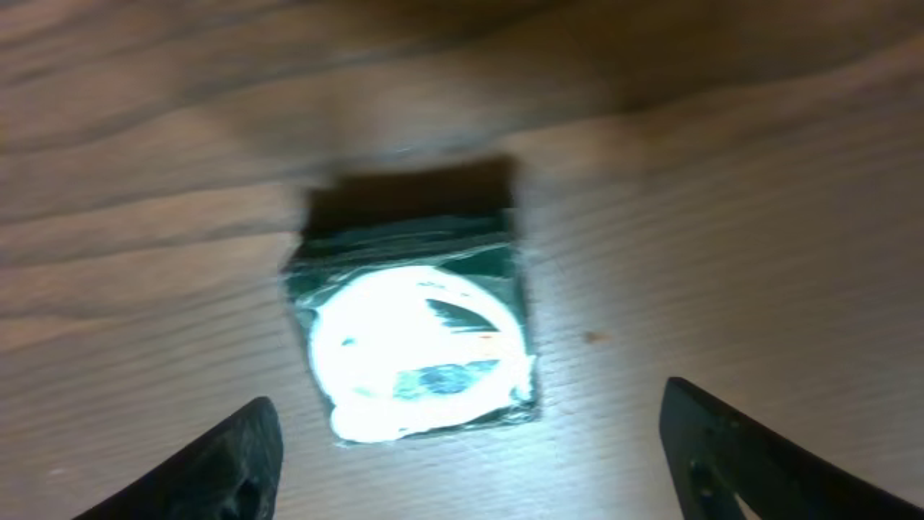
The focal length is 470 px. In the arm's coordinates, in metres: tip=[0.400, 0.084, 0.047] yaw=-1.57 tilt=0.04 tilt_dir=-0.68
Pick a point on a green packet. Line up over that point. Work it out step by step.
Green packet: at (406, 286)
Going straight down, the gripper lands at: (455, 351)
Error right in the picture ≈ -0.011 m
Error up in the picture ≈ 0.018 m
Picture right, in the arm's axes = (cos(yaw), sin(yaw)) = (cos(-1.57), sin(-1.57)) = (0.001, -1.000)
Picture up, in the arm's axes = (-sin(yaw), cos(yaw)) = (1.000, 0.001)
Move = error right · picture right + error up · picture up = -0.011 · (0.001, -1.000) + 0.018 · (1.000, 0.001) = (0.018, 0.011) m
Goal = tip + move = (0.400, 0.084) + (0.018, 0.011) = (0.418, 0.095) m
Length of the move = √(0.018² + 0.011²) = 0.021 m
Lined up already (within 0.02 m)? 0.021 ≥ 0.02, so no
